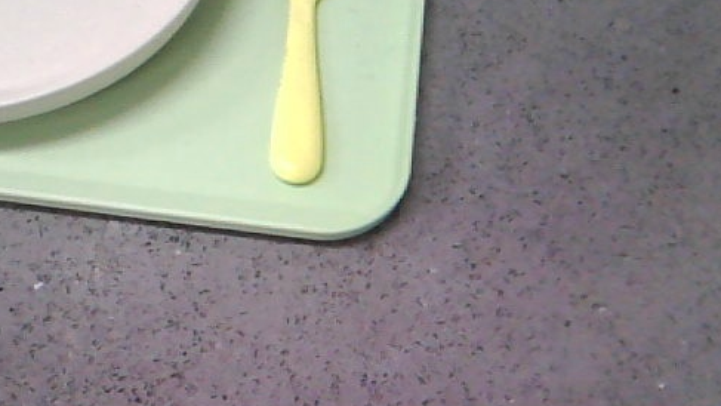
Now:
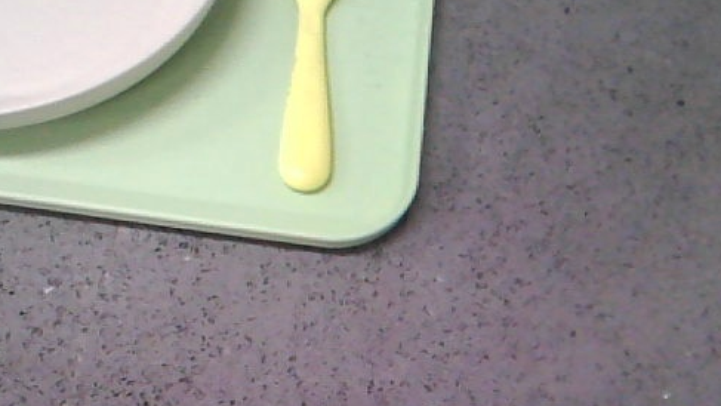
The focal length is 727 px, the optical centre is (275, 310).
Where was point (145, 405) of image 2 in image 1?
[137, 401]
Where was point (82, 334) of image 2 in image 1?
[72, 330]
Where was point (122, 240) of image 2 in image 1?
[112, 235]
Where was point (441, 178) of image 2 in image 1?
[434, 169]
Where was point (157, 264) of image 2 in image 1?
[148, 258]
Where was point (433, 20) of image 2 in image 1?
[424, 9]
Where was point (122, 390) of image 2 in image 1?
[113, 386]
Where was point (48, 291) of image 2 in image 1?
[37, 286]
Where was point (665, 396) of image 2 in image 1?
[660, 385]
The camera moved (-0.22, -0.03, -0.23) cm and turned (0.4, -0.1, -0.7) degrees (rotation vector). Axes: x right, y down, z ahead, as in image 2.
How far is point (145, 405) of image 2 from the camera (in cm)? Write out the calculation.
In image 1: (137, 401)
Lens distortion: small
Corrected for the turn = (137, 401) rotated by (-0.4, 0.1, 0.7) degrees = (137, 404)
Disparity in x = 137 − 145 = -8 px, too small to triangulate
Depth ≈ 26.7 cm
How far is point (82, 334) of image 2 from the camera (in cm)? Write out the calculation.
In image 1: (72, 330)
Lens distortion: small
Corrected for the turn = (72, 330) rotated by (-0.4, 0.1, 0.7) degrees = (73, 333)
Disparity in x = 73 − 82 = -9 px, too small to triangulate
Depth ≈ 27.9 cm
